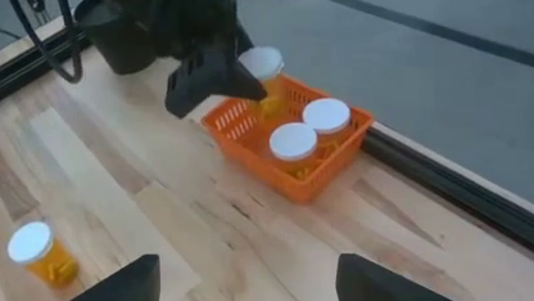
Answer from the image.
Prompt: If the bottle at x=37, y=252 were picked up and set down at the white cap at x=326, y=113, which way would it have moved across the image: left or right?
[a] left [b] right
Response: [b]

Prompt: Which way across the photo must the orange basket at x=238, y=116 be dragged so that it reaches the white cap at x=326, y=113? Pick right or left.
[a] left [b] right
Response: [b]

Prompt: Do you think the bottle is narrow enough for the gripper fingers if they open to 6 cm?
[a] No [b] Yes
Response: [b]

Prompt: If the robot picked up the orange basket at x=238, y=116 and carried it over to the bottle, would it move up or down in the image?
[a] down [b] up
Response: [a]

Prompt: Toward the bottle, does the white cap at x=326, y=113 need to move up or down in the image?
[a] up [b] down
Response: [b]

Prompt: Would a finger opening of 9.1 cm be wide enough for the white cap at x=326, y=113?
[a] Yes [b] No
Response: [a]

